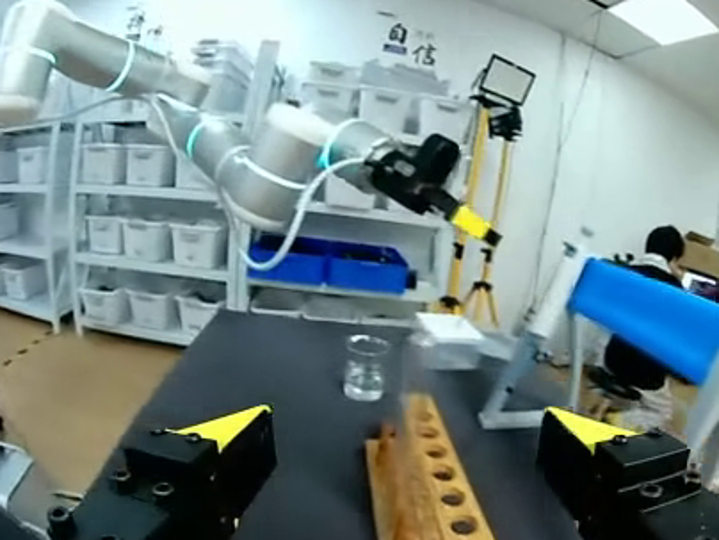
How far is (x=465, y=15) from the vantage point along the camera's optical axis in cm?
218.4

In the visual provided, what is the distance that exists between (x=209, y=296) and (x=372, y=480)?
2.079m

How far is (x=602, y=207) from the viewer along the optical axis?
100.08 inches

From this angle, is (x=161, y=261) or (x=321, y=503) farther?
(x=161, y=261)

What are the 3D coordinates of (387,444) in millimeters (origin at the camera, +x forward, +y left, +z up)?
(347, -24, -174)

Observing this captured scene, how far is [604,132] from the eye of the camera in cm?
241.5

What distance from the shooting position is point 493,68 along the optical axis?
1539 millimetres

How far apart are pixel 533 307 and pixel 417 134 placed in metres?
1.609

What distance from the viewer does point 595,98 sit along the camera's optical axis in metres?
2.353

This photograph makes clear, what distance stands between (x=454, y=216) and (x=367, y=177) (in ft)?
0.536

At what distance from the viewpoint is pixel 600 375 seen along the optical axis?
153.1 cm

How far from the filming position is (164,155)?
184.3 cm

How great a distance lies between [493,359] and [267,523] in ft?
1.878

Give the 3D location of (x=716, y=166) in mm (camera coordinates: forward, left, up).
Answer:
(2509, -3720, 1167)

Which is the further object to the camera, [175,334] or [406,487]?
[175,334]

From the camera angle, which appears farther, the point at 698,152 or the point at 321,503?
the point at 698,152

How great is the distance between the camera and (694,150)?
8.099 feet

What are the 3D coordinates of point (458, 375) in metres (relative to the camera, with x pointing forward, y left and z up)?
(0.647, -0.177, -0.191)

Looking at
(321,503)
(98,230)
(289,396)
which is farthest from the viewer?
(98,230)

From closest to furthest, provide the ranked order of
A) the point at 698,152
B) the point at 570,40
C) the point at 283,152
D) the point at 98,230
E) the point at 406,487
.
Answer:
1. the point at 406,487
2. the point at 283,152
3. the point at 98,230
4. the point at 570,40
5. the point at 698,152

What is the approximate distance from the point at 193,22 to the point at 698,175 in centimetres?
469.0

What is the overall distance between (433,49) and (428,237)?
4.402 ft

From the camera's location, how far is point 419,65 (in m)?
2.264
